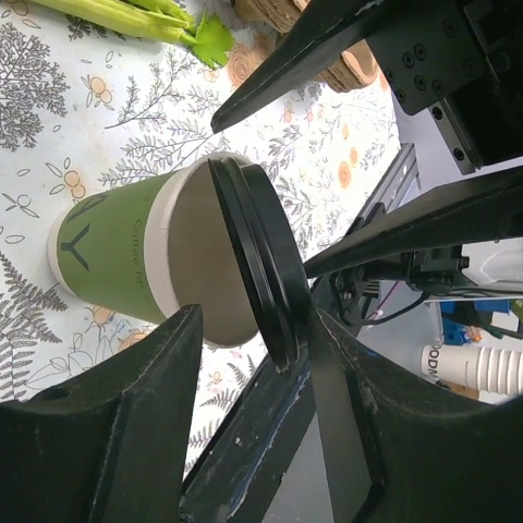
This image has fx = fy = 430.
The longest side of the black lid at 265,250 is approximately 6.9 cm.
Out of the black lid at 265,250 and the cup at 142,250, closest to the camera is the black lid.
